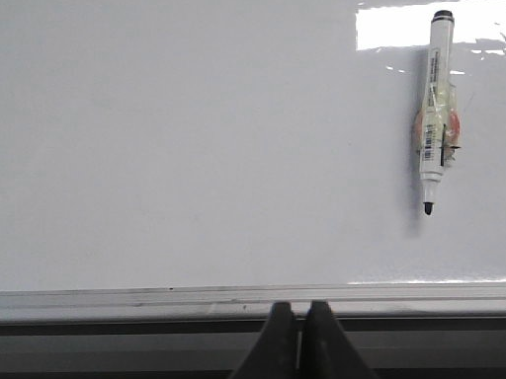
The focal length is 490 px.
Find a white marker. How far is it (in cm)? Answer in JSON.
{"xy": [436, 104], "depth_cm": 31.4}
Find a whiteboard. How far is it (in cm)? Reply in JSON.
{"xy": [193, 134], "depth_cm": 33.7}
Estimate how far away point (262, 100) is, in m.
0.342
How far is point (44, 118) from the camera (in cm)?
34.0
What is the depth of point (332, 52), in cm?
34.8
